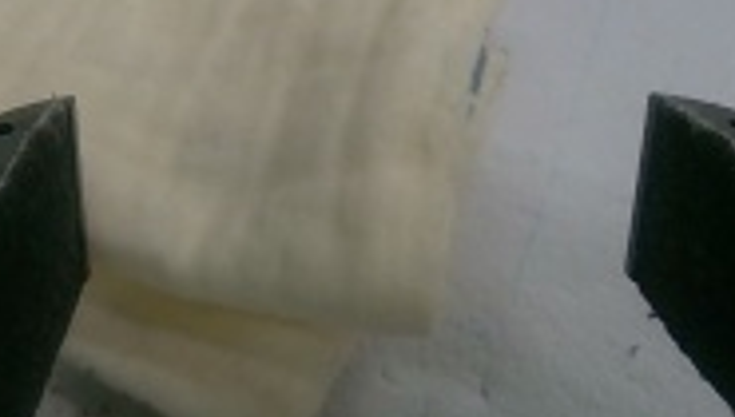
[request] Check whether the surface at 411,395 lies at a greater depth than the surface at 17,351. Format: JSON
[reply] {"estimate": true}
[request] Need depth of the surface at 160,415 from the camera. [inches] Format: JSON
[reply] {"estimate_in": 4.5}
[request] Find the depth of the cloth at 117,29. [inches] Format: JSON
[reply] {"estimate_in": 4.6}
[request] which of the surface at 196,335 and the surface at 570,109 does the camera see from farther away
Format: JSON
[reply] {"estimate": "surface at 570,109"}
[request] what depth is the surface at 586,57 at
[inches] Format: JSON
[reply] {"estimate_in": 6.0}
[request] How much distance separates the camera from the surface at 371,387? [inches] Format: JSON
[reply] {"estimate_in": 4.8}
[request] What distance separates the cloth at 117,29 from the surface at 196,335? [inches] Format: JSON
[reply] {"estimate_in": 1.7}
[request] In the actual world, the surface at 17,351 is how far from the surface at 371,387? [inches] Format: JSON
[reply] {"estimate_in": 2.2}
